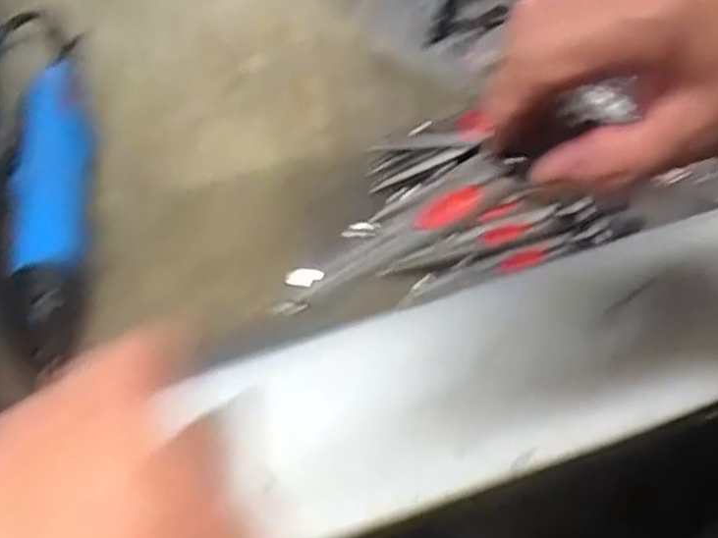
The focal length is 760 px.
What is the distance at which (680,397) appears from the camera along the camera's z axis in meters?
0.347

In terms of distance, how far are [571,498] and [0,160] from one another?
34.9 cm

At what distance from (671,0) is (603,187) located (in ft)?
0.194

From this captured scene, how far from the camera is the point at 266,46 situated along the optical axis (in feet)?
1.779

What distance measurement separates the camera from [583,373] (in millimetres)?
354

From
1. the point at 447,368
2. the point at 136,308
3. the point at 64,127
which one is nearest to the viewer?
the point at 447,368

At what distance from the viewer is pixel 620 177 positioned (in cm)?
23.7

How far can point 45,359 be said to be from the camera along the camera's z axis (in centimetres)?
36.6

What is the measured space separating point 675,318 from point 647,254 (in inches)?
1.36

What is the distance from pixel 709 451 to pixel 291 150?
0.277m

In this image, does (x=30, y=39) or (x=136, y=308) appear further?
(x=30, y=39)

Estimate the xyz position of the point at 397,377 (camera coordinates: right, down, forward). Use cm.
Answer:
(1.8, 5.0, 35.2)

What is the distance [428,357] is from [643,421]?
0.330 feet

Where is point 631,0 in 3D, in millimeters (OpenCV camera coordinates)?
(78, -77, 214)

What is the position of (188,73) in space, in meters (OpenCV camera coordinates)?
(-0.113, -0.130, 0.499)

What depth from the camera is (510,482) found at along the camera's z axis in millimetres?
332

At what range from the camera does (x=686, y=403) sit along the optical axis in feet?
1.139

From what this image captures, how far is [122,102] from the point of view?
49.8 cm

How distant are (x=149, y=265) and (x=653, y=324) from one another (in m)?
0.262

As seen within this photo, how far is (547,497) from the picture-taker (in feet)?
1.069

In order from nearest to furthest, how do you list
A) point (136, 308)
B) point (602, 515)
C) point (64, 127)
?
point (602, 515) → point (136, 308) → point (64, 127)

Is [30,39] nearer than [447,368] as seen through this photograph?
No

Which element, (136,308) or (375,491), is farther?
(136,308)
